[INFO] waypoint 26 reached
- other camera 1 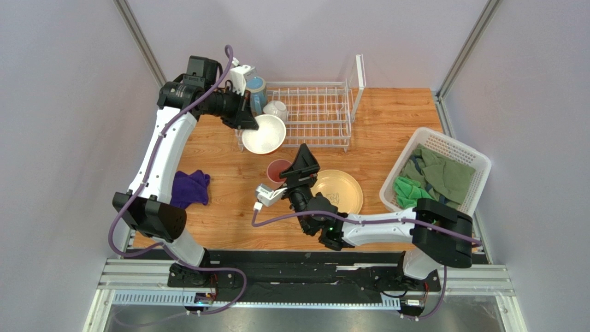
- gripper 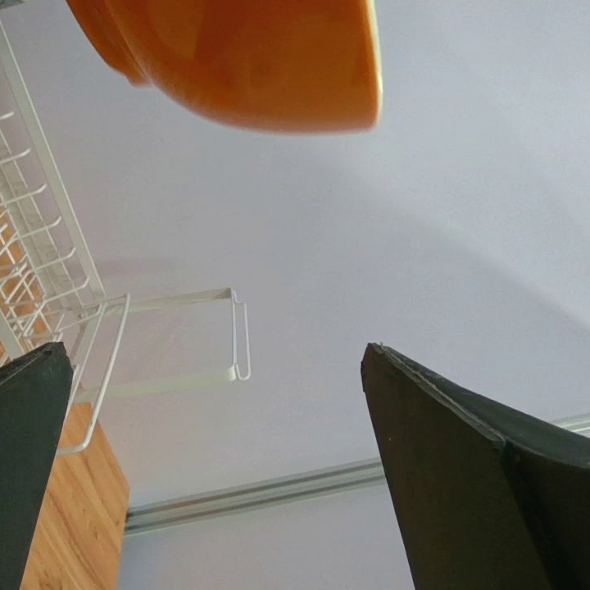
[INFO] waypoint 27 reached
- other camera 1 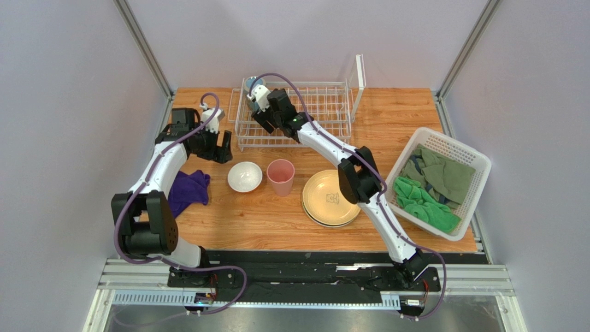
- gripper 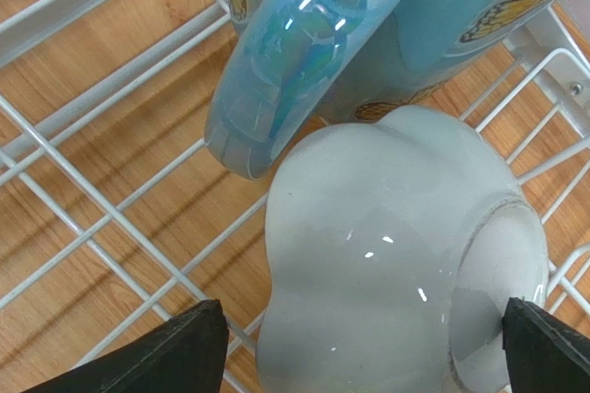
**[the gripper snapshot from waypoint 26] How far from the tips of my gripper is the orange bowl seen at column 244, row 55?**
Around 7.7 cm.

